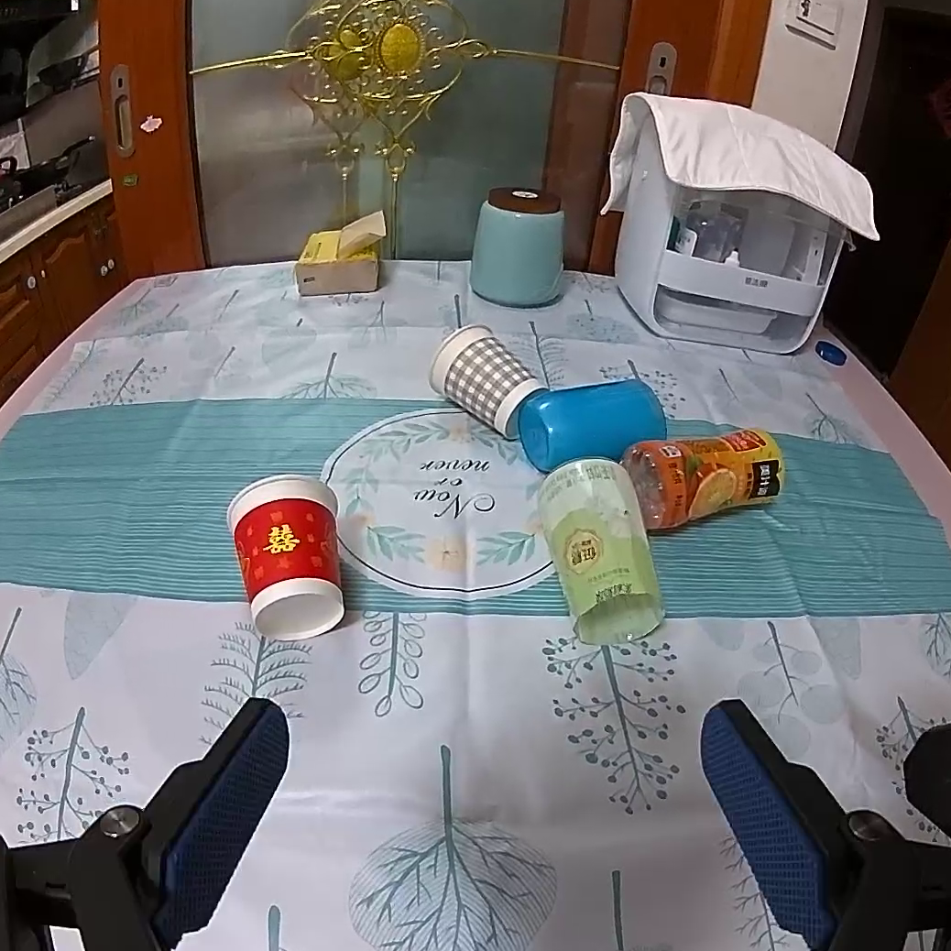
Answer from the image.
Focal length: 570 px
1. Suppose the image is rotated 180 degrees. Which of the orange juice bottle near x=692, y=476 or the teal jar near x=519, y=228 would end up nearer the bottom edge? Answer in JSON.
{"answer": "the teal jar"}
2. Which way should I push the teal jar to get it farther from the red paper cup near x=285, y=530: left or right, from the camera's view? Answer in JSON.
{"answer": "right"}
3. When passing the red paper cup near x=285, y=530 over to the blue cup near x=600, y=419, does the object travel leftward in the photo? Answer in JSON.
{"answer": "no"}
